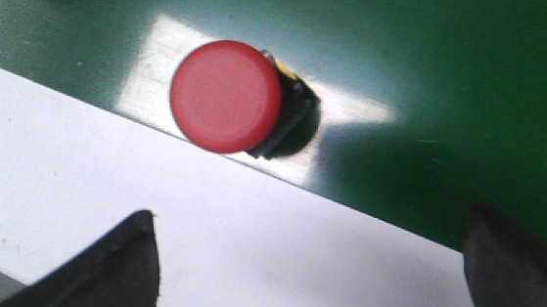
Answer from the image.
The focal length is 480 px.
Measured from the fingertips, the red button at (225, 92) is 0.055m away.
